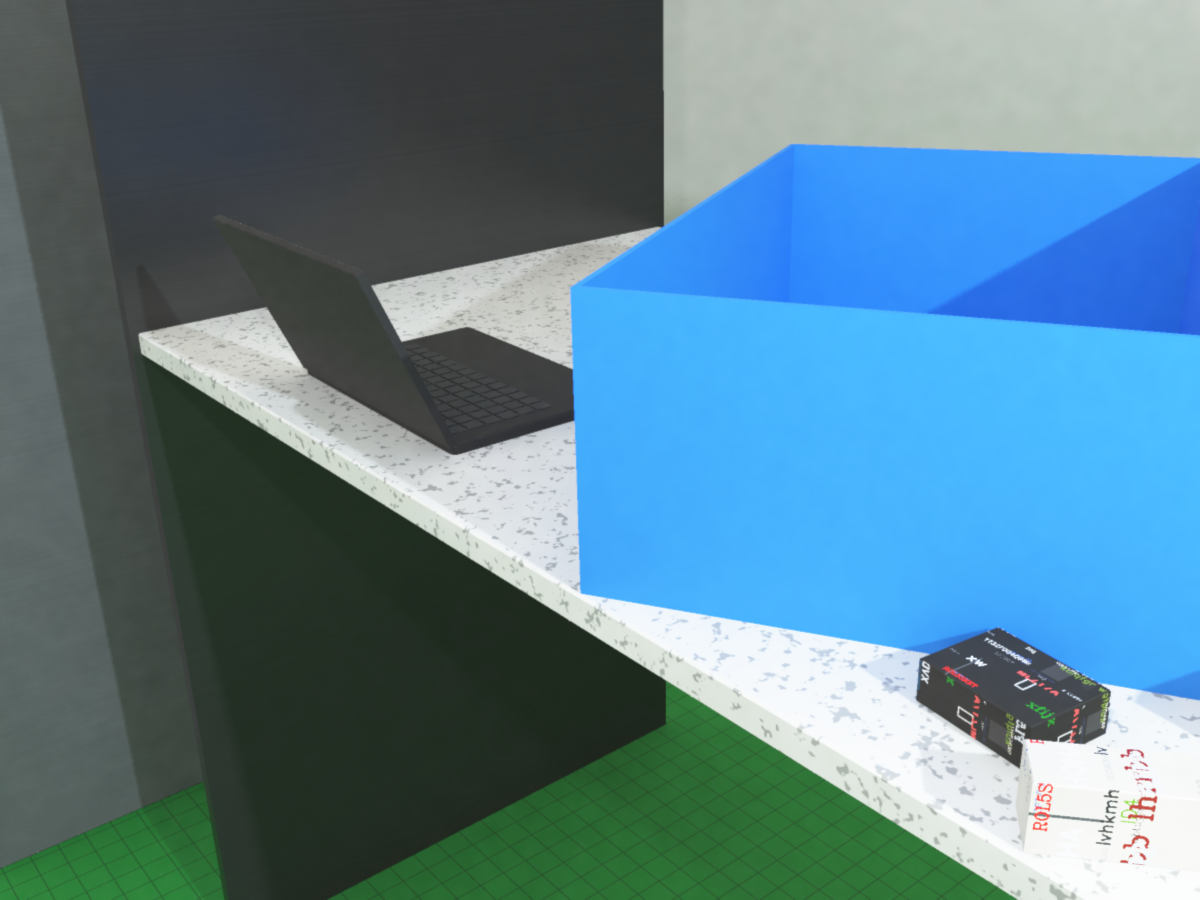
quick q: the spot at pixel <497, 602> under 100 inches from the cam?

yes

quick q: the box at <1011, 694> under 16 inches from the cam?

no

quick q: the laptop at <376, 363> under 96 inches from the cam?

yes

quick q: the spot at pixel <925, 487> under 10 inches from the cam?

no

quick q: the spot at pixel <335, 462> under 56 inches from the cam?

yes

